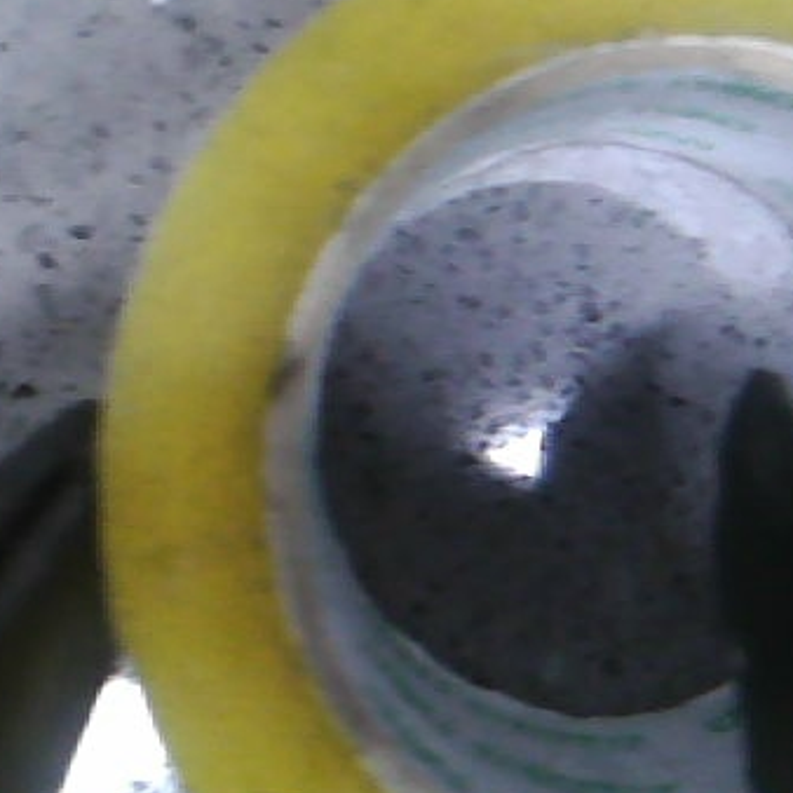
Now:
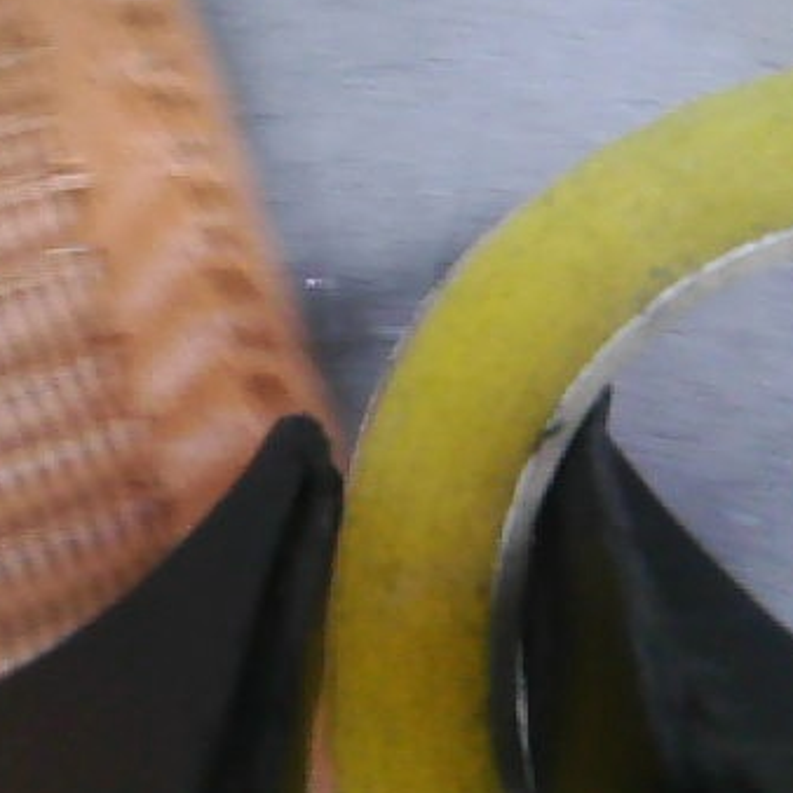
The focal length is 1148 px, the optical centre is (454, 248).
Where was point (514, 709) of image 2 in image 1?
moved
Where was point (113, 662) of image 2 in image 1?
on the gripper
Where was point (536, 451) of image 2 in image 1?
moved
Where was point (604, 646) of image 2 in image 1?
on the gripper
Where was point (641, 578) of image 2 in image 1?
on the gripper
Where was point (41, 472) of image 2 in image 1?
out of view
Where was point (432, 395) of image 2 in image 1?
moved
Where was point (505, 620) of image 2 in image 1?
moved
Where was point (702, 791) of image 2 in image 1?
on the gripper
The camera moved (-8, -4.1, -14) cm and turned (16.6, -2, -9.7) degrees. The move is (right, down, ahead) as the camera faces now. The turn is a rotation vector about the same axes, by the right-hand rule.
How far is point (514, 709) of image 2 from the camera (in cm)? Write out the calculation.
Match in image 1: it moved, so can't triangulate
Depth by eye ≈ 10.0 cm
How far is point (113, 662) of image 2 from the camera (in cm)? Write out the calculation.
Match in image 1: it moves with the camera, so can't triangulate
Depth by eye ≈ 6.9 cm
